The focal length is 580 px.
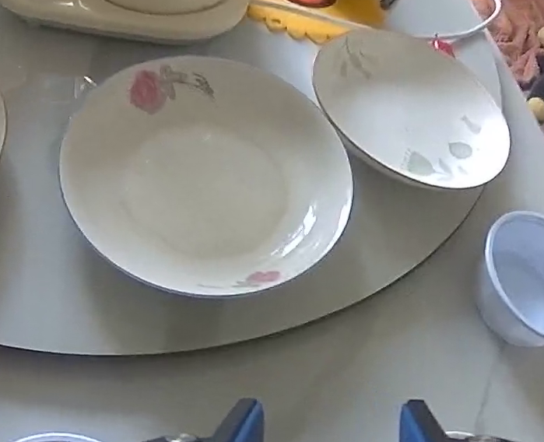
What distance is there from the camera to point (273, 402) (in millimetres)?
369

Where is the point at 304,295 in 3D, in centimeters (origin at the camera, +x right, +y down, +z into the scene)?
(2.2, 5.0, 39.7)

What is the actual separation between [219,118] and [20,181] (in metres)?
0.159

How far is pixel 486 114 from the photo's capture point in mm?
513

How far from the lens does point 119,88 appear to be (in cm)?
41.7

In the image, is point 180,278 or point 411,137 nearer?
point 180,278

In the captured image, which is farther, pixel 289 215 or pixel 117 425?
pixel 289 215

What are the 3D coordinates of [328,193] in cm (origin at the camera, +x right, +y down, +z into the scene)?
(3.9, -2.0, 41.5)

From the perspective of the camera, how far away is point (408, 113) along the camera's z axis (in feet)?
1.698

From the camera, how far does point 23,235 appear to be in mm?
369

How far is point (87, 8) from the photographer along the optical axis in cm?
45.5

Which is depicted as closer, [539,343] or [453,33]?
[539,343]

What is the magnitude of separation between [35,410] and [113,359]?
0.199 ft

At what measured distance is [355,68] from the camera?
1.710ft

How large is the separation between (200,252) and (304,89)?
19.6 cm

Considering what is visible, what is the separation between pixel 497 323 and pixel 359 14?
1.158ft

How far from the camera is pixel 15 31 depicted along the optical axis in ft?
1.533
